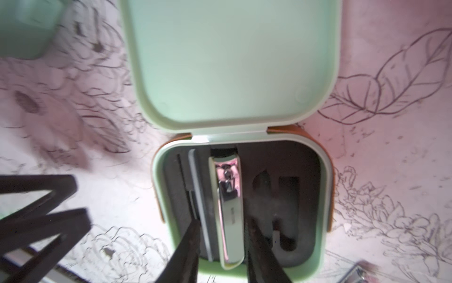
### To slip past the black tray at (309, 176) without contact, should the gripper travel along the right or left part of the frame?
Left

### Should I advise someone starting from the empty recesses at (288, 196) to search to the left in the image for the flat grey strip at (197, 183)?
Yes

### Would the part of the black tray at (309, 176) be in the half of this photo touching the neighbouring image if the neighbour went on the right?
Yes

